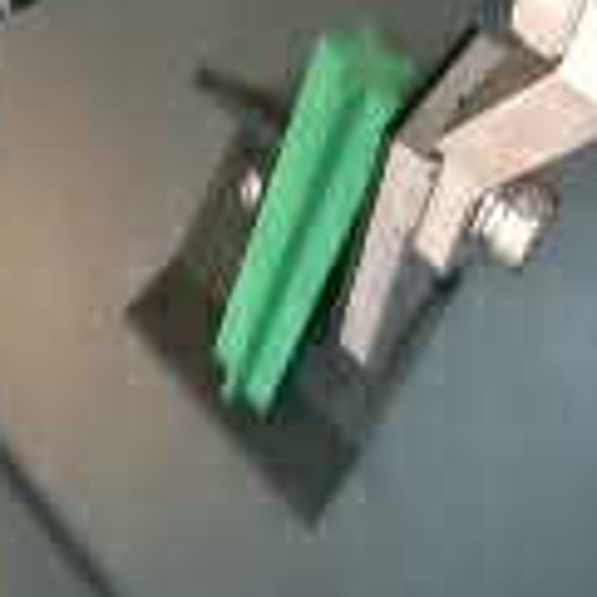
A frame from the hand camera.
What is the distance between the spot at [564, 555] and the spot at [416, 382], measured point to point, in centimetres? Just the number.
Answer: 8.2
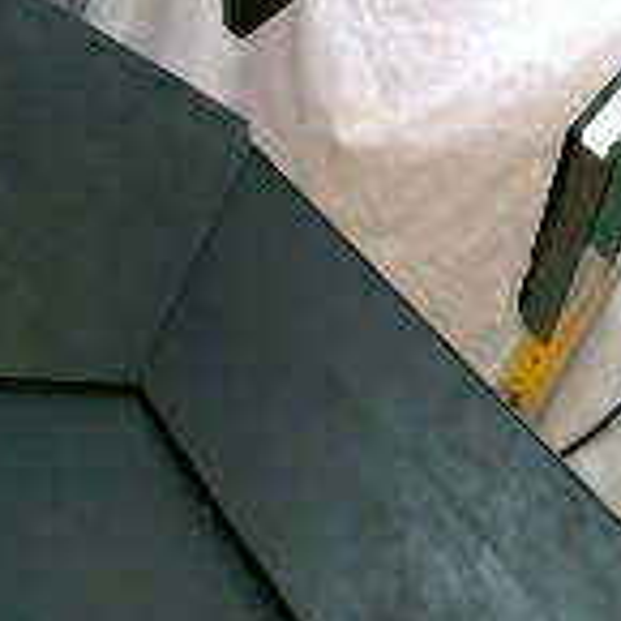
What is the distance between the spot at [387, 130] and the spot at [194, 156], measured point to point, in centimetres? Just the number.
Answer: 19.6
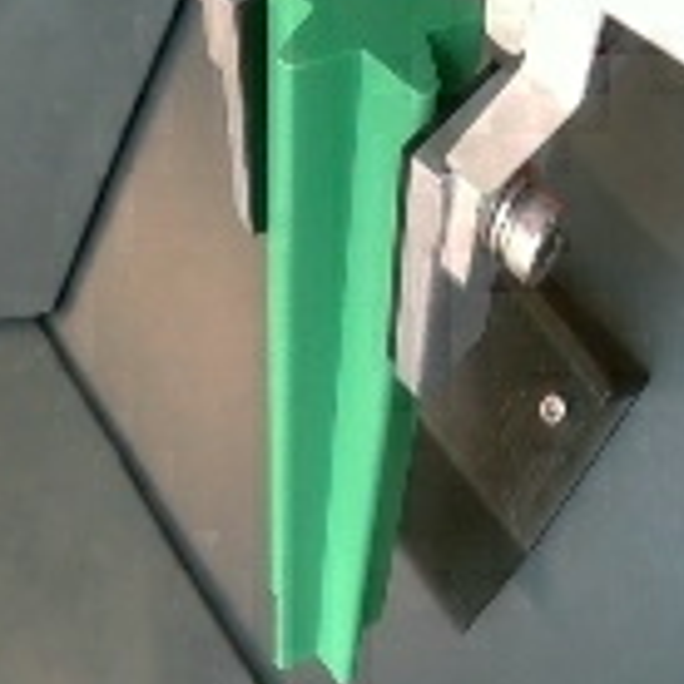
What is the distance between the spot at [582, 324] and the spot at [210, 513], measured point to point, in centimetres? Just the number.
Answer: 22.9
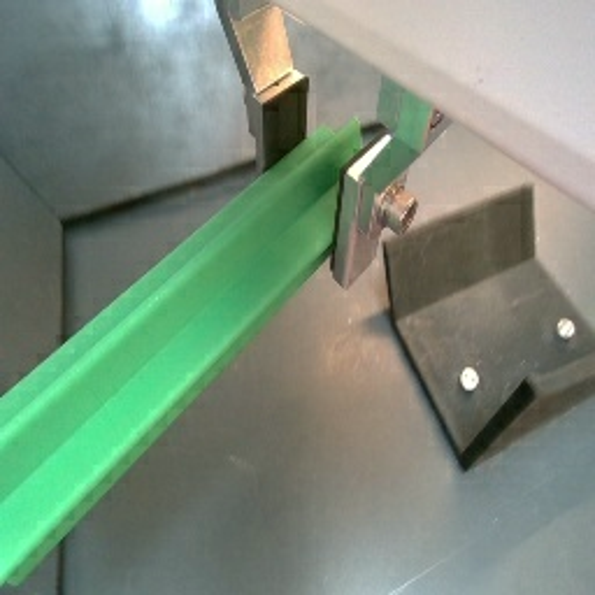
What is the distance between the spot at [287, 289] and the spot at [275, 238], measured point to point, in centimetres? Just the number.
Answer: 1.7
